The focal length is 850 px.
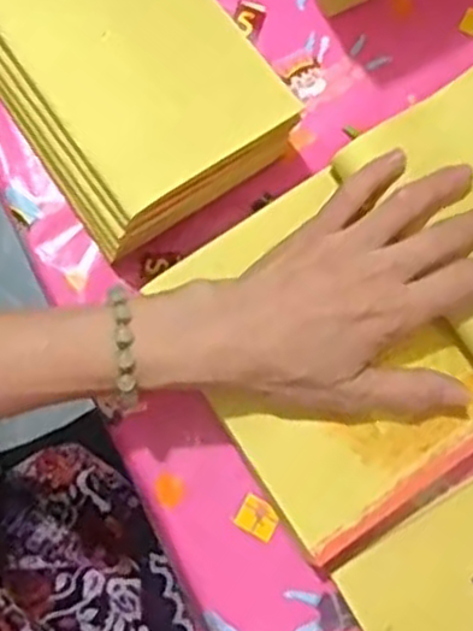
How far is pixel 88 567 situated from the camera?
605 millimetres

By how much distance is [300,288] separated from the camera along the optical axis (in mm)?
412

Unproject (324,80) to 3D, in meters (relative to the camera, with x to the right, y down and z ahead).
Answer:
(0.053, -0.141, 0.495)

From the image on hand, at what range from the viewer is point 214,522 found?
1.531 ft

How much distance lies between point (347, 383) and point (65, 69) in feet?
0.675

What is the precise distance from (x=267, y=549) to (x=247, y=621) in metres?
0.036

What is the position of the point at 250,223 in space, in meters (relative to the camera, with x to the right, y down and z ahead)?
(0.008, -0.050, 0.449)

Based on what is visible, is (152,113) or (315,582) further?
(315,582)

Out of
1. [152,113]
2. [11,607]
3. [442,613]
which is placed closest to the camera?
[152,113]

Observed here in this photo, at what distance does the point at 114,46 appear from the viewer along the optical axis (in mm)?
408

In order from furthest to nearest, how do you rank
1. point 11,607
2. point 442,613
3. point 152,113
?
1. point 11,607
2. point 442,613
3. point 152,113

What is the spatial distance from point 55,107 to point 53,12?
2.01 inches

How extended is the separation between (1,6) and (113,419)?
225 millimetres

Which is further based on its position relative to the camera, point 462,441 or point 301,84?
point 301,84

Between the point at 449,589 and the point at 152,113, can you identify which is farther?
the point at 449,589

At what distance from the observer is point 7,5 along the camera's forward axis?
15.78 inches

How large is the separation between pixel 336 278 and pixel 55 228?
0.543 feet

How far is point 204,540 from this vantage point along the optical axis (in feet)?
1.523

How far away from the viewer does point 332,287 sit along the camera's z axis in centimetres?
41.4

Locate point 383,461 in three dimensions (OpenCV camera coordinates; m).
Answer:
(0.073, 0.071, 0.445)

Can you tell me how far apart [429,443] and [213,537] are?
4.81 inches

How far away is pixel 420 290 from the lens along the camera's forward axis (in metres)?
0.418

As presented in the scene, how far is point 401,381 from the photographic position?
0.425 metres
